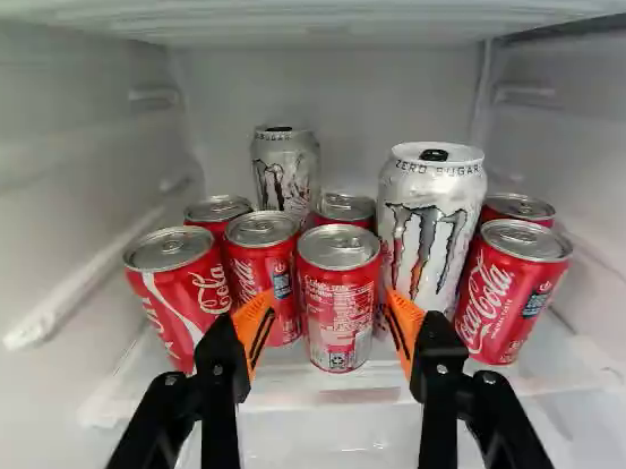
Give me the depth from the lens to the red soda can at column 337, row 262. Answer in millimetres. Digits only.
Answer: 151
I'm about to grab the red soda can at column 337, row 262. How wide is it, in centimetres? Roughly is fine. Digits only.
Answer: 5
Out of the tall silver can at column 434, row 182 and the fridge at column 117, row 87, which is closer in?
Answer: tall silver can
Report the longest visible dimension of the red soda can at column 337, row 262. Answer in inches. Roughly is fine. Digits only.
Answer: 4
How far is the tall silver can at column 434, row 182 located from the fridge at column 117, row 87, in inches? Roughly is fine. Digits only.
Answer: 10
